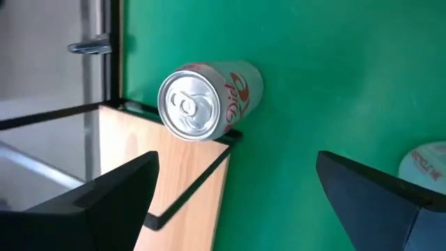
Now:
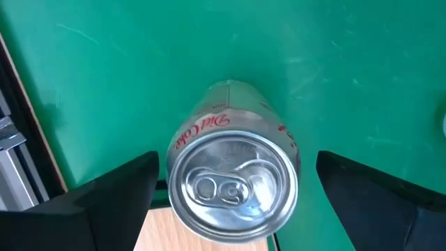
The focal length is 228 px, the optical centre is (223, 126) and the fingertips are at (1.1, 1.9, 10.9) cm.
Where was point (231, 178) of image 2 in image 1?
[189, 99]
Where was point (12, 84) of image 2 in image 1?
[117, 12]
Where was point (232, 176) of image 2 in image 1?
[189, 98]
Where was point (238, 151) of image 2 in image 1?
[199, 87]
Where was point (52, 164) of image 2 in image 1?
[119, 77]
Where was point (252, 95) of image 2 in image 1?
[239, 70]
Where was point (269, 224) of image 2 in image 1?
[201, 136]
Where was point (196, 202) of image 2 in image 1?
[169, 106]
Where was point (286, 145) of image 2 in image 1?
[224, 95]
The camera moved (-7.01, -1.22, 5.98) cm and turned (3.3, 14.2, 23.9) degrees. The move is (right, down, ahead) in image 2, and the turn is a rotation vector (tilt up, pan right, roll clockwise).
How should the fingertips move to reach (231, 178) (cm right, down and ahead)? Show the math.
Match in image 1: (189, 99)
Lens distortion: small
Without the rotation = (189, 99) rotated by (-3.3, -14.2, -23.9) degrees = (124, 140)
Parallax in x = 124 − 231 = -107 px
Pixels from centre = 124 − 223 = -99 px
Depth = (focal length × move right − pixels from centre × move ahead) / parallax = (228 × (-7.01) − (-99) × 5.98) / (-107) = (-1598.28 − (-592.02)) / (-107) = -1006.26 / (-107) = 9.4 cm
Right of the camera = (x − centre x) × depth / focal length = (231 − 223) × 9.4 / 228 = 0.3 cm
Down from the camera = (y − centre y) × depth / focal length = (178 − 126) × 9.4 / 228 = 2.1 cm
Offset = (right, down, depth) − fingertips = (0.3, 2.1, 9.4) − (1.1, 1.9, 10.9) = (-0.8, 0.2, -1.5) cm
Would the fingertips close on that exact spot? yes
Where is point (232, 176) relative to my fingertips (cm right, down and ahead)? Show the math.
Match in image 1: (189, 98)
Lens distortion: small
Without the rotation = (189, 98) rotated by (-3.3, -14.2, -23.9) degrees = (123, 139)
Parallax in x = 123 − 232 = -109 px
Pixels from centre = 123 − 223 = -100 px
Depth = (focal length × move right − pixels from centre × move ahead) / parallax = (228 × (-7.01) − (-100) × 5.98) / (-109) = (-1598.28 − (-598)) / (-109) = -1000.28 / (-109) = 9.2 cm
Right of the camera = (x − centre x) × depth / focal length = (232 − 223) × 9.2 / 228 = 0.4 cm
Down from the camera = (y − centre y) × depth / focal length = (176 − 126) × 9.2 / 228 = 2.0 cm
Offset = (right, down, depth) − fingertips = (0.4, 2.0, 9.2) − (1.1, 1.9, 10.9) = (-0.7, 0.1, -1.7) cm
Would the fingertips close on that exact spot? yes
